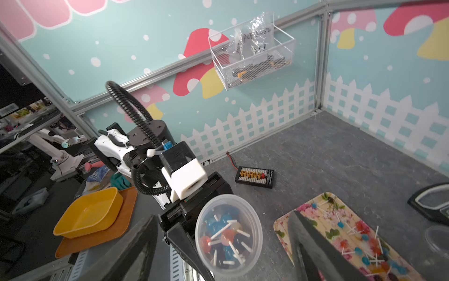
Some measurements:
- how wide the black connector board is in centimetres?
- 6.8 centimetres.
- Need to know how long the black connector board is before moving on. In centimetres, please.
- 14.3 centimetres.
- How far do you reckon the flowered tray @ column 328, row 213 is from the black connector board @ column 256, row 177 in centimetres?
- 23.9 centimetres.
